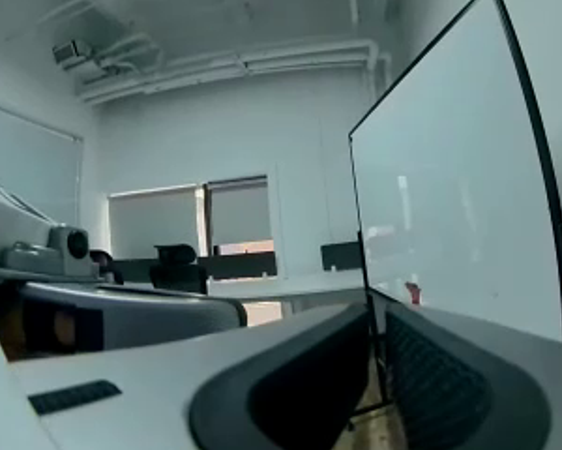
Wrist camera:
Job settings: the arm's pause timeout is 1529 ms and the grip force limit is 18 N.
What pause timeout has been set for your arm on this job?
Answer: 1529 ms
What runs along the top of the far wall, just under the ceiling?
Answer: White pipes
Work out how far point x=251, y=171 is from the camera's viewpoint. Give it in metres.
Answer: around 2.86 metres
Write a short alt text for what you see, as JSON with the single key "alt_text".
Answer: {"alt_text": "Tilted wide-angle view of a white-walled office with desks, a dark chair and shaded windows"}
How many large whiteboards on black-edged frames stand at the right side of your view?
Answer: One
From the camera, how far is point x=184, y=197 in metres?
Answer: around 3.17 metres
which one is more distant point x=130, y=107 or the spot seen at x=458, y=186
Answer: point x=130, y=107
